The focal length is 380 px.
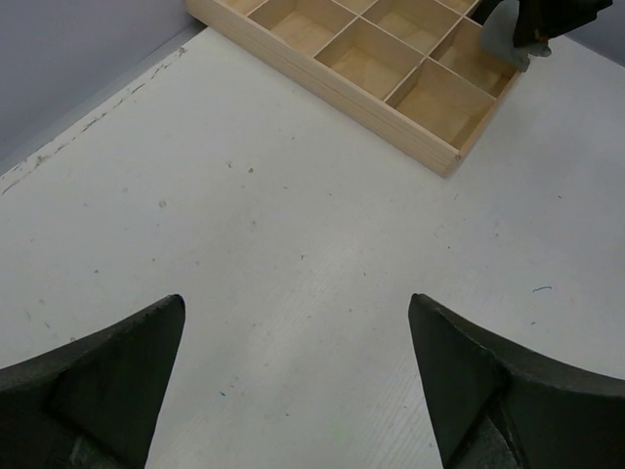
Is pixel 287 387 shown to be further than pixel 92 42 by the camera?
No

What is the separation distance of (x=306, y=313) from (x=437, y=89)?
1.162 ft

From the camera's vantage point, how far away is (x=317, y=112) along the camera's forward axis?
1.650 ft

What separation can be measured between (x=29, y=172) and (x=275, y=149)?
28.1 centimetres

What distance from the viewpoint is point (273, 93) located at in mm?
509

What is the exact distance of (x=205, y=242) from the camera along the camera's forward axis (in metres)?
0.415

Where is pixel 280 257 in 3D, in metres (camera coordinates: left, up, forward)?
(0.042, -0.022, 0.417)

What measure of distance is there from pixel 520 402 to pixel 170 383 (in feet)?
1.155

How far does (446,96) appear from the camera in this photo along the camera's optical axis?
0.518 metres

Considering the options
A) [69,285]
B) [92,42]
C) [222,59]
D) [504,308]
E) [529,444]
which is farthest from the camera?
[222,59]

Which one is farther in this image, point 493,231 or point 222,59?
point 222,59

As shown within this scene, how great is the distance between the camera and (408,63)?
517 millimetres

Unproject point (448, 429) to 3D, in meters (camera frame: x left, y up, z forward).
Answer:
(-0.037, -0.054, 0.107)

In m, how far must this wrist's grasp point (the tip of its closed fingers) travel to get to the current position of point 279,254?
0.272

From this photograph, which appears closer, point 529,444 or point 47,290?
point 529,444

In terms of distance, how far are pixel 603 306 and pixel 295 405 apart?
0.366m

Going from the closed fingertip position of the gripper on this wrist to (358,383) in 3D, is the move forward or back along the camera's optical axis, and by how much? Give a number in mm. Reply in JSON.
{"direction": "forward", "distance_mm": 225}

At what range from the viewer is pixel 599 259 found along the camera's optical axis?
458mm

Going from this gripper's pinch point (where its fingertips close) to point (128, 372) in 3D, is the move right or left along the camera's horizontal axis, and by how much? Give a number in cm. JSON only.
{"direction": "left", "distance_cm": 4.3}

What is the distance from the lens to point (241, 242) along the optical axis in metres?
0.419

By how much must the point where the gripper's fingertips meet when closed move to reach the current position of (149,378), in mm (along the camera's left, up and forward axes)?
(43, -18, -34)

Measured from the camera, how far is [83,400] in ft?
0.267

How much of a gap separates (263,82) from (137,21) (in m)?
0.178

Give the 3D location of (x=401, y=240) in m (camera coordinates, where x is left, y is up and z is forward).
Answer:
(-0.096, -0.004, 0.440)

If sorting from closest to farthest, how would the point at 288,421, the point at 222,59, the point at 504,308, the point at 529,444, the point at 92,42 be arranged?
the point at 529,444, the point at 288,421, the point at 504,308, the point at 92,42, the point at 222,59

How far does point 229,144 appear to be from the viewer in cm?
46.9

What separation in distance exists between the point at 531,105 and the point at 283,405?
0.529 m
